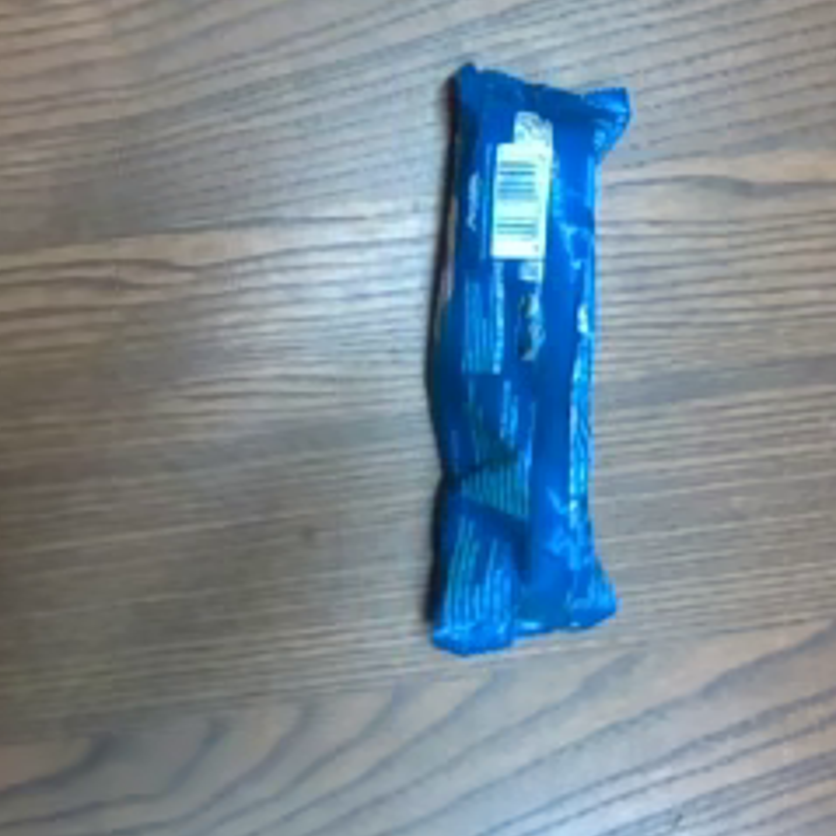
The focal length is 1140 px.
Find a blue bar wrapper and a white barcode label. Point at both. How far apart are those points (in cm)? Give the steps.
Blue bar wrapper: at (519, 582), depth ~ 36.7 cm
White barcode label: at (519, 159), depth ~ 36.9 cm
Offset in the image plane ~ 13.7 cm
Depth offset = 36.9 - 36.7 = 0.2 cm
Straight-line distance = sqrt(offset in the image plane**2 + depth offset**2) = sqrt(13.7**2 + 0.2**2) = 13.7 cm
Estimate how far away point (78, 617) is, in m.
0.38
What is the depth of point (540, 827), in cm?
38.4
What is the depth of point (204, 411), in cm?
38.6
